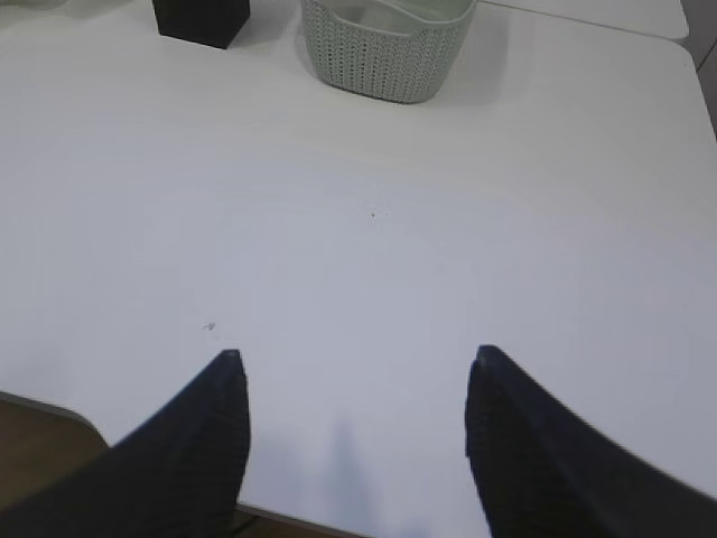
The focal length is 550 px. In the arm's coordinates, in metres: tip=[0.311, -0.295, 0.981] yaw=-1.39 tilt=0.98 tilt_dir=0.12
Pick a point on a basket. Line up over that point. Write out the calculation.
Basket: at (382, 49)
Going straight down, the gripper lands at: (313, 497)
Error right in the image ≈ 0.048 m
Error up in the image ≈ 0.345 m
Image right, in the arm's axes = (cos(yaw), sin(yaw)) = (cos(-1.39), sin(-1.39)) = (0.180, -0.984)
Image up, in the arm's axes = (-sin(yaw), cos(yaw)) = (0.984, 0.180)
Move = error right × image right + error up × image up = 0.048 × (0.180, -0.984) + 0.345 × (0.984, 0.180) = (0.348, 0.015) m
Target = tip + move = (0.311, -0.295) + (0.348, 0.015) = (0.659, -0.280) m
Distance to move = √(0.348² + 0.015²) = 0.348 m
Lined up already (within 0.02 m)? 0.348 ≥ 0.02, so no
